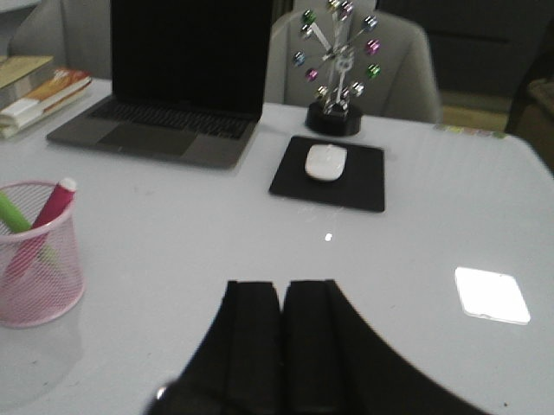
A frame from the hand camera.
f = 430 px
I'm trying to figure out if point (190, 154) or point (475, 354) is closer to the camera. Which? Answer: point (475, 354)
